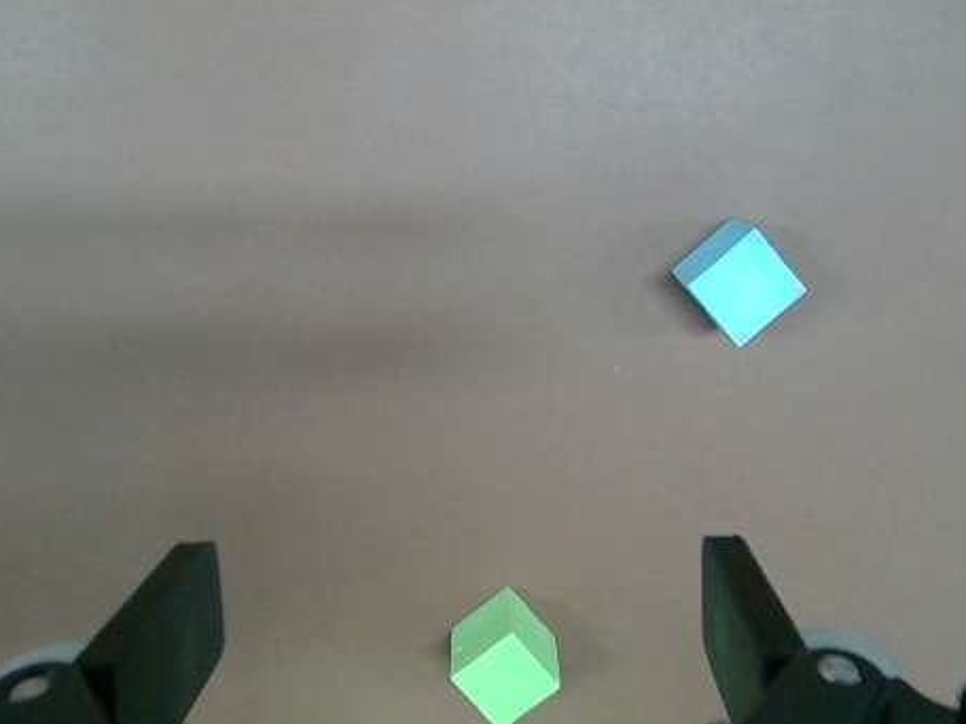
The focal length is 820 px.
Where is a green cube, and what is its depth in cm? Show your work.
Pixel: (505, 655)
Edges: (470, 617), (539, 703)
Size in pixels = sqrt((539 - 470)^2 + (703 - 617)^2) = 110 px
Real size: about 8.1 cm
Distance from the camera = focal length * real size / size in pixels = 820 * 8.1 / 110 = 60.4 cm
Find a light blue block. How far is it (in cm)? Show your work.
Pixel: (736, 274)
Edges: (705, 240), (773, 318)
Size in pixels = sqrt((773 - 705)^2 + (318 - 240)^2) = 103 px
Real size: about 7.3 cm
Distance from the camera = focal length * real size / size in pixels = 820 * 7.3 / 103 = 58.1 cm
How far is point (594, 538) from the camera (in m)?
0.649
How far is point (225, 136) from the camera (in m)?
0.591
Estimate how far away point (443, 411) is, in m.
0.629
